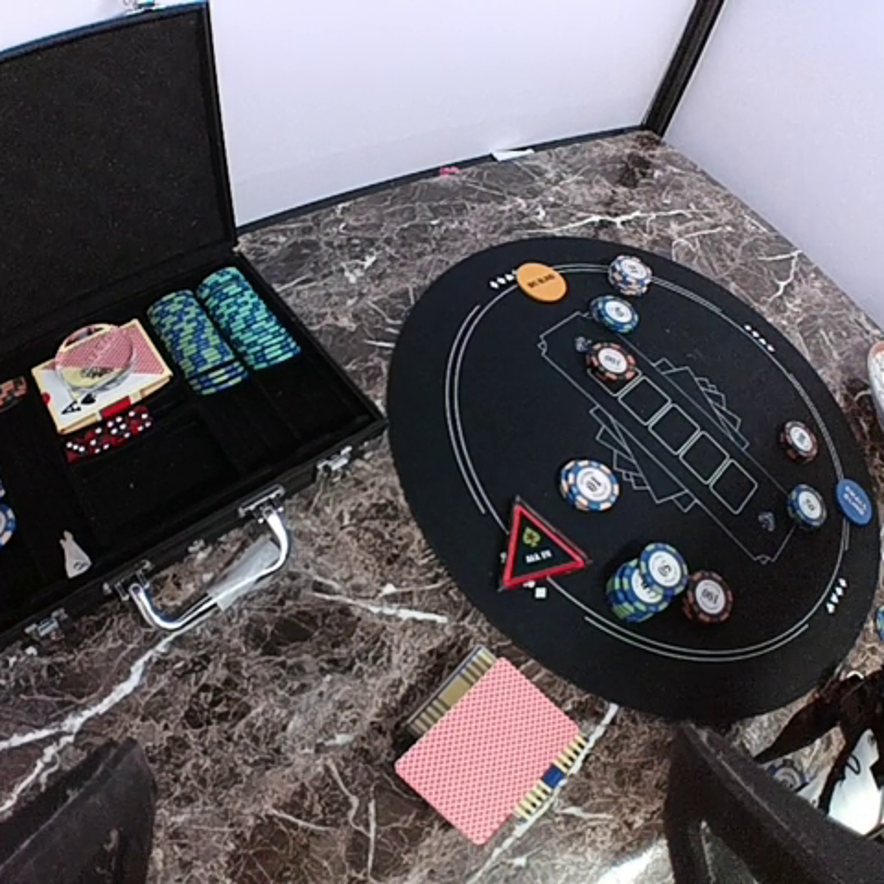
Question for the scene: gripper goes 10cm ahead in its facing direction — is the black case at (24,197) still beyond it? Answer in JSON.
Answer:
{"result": true}
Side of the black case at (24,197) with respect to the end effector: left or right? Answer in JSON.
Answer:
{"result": "left"}
